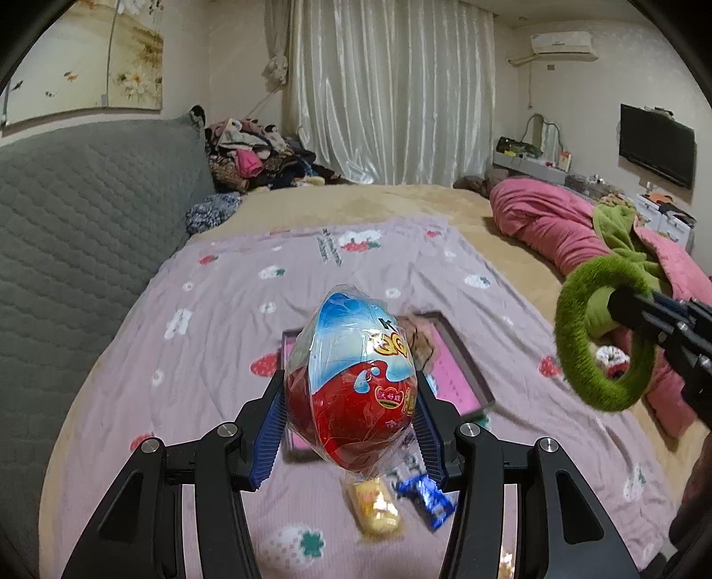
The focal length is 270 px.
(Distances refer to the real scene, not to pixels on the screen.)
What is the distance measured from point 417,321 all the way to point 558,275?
62.5cm

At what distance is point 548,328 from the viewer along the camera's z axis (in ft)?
1.666

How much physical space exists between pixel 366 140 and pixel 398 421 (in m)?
2.620

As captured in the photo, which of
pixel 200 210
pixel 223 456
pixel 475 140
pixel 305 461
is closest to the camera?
pixel 223 456

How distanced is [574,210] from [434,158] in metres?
2.140

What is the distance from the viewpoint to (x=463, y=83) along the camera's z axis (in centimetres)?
200.0

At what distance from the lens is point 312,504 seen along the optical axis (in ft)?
0.880

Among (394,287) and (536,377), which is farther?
(394,287)

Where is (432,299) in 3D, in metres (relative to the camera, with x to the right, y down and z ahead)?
(0.178, -0.013, 0.587)

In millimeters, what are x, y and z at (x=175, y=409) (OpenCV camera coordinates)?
(-286, 168, 357)

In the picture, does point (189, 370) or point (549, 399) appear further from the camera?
point (189, 370)

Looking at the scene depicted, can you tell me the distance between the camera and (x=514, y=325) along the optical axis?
0.518m

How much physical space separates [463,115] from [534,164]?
2.972 feet

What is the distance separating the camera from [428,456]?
7.9 cm

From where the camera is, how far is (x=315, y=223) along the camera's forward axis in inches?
39.55

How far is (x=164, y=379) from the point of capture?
15.77 inches

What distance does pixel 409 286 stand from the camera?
62.5 centimetres
